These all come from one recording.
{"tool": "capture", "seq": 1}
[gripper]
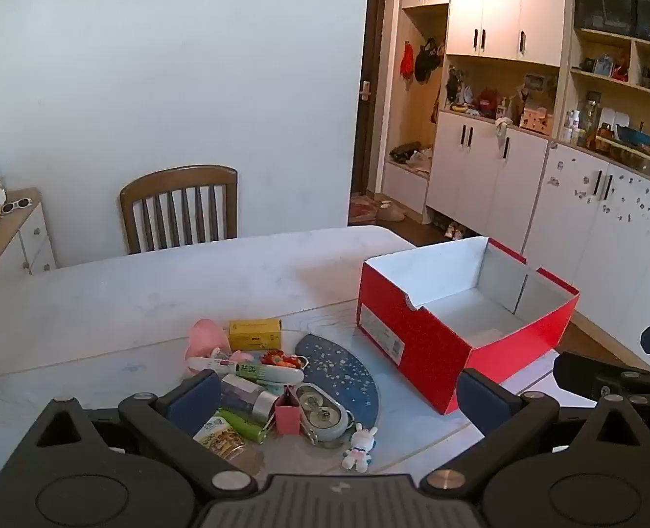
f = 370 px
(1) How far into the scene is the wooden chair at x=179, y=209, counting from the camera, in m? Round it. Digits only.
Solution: 1.3
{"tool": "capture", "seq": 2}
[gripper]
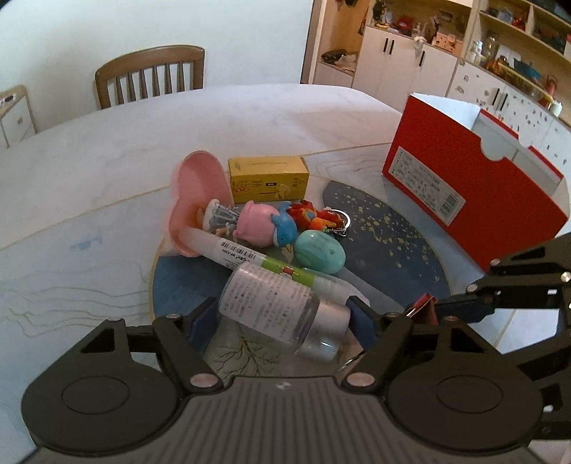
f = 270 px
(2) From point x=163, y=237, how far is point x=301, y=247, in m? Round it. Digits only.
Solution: 0.1
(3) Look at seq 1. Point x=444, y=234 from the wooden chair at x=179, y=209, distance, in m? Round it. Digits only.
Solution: 2.2
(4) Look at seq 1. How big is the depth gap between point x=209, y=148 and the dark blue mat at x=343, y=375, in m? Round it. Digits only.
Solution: 0.8
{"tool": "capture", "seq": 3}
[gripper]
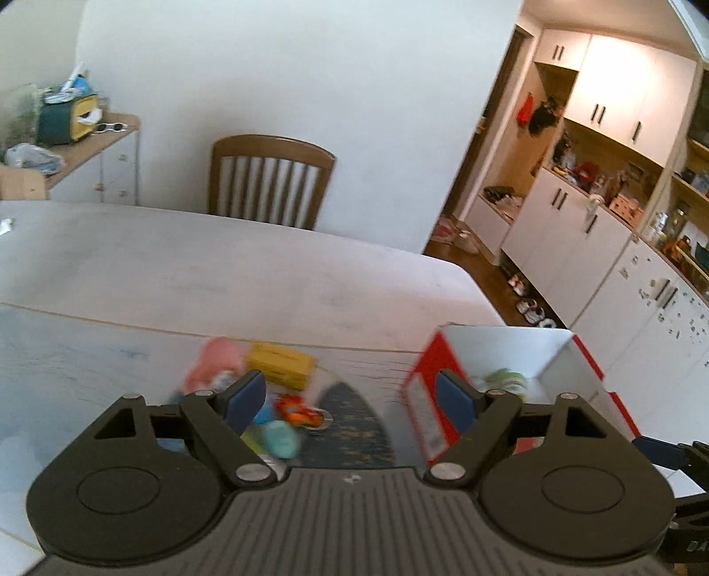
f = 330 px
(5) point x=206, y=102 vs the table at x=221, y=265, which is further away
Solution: point x=206, y=102
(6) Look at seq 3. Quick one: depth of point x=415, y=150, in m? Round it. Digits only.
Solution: 1.2
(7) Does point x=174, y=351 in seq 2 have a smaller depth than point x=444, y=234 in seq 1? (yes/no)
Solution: Yes.
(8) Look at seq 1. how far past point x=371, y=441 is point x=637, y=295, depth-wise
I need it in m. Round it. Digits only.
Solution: 1.1
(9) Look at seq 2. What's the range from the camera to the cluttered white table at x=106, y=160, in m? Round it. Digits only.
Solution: 0.3
